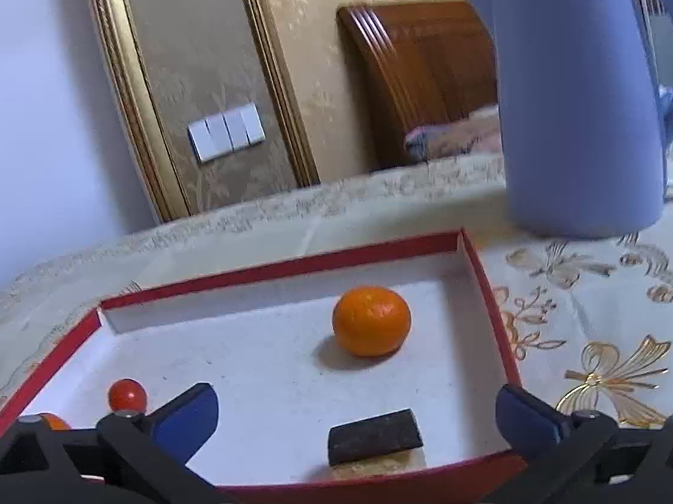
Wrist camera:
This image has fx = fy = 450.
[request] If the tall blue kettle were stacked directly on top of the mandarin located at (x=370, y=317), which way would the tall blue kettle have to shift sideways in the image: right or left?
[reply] left
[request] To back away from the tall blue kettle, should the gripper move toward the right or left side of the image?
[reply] left
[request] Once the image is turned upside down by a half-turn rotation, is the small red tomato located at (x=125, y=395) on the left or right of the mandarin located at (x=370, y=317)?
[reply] right
